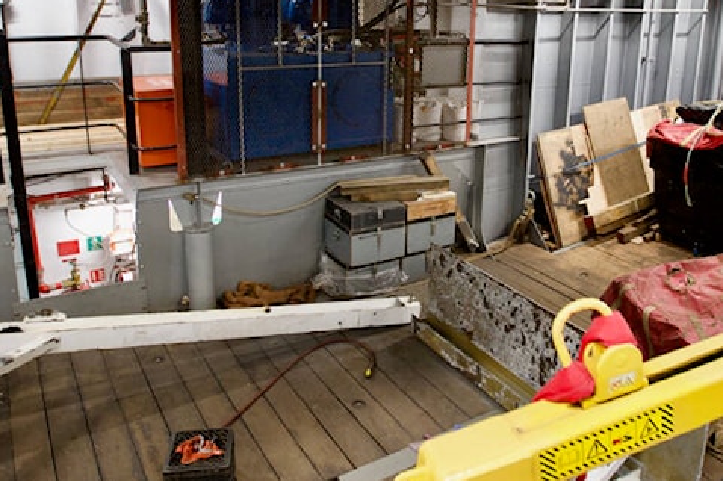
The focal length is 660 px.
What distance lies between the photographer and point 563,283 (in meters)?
5.84

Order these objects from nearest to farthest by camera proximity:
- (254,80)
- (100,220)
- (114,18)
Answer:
(254,80) < (100,220) < (114,18)

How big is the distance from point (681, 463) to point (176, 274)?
3.65 metres

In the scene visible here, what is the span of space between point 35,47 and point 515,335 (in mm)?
6896

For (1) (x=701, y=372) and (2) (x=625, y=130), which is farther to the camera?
(2) (x=625, y=130)

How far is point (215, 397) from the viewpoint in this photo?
4324 mm

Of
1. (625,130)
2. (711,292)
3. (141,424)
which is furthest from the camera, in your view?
(625,130)

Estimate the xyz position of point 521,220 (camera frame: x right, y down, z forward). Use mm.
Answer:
(1673, -227, 6771)

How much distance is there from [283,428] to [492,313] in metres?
1.36

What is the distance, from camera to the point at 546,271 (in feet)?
20.0

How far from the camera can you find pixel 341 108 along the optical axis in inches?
214

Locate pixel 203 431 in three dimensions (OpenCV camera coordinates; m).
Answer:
(-0.78, 0.95, 3.63)

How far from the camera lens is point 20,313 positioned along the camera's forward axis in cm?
470

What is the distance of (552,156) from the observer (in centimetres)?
661

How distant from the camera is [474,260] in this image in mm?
6319

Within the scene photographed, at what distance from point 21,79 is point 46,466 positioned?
5.77 meters

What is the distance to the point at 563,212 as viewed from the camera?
6.63 m

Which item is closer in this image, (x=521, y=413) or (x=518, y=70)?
(x=521, y=413)

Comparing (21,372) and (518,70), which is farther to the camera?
(518,70)

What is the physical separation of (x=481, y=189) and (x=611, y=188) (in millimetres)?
1515

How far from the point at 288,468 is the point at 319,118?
2713 millimetres

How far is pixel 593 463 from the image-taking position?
1531 millimetres

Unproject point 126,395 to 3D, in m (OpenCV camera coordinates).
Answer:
(-1.41, 0.91, 4.37)
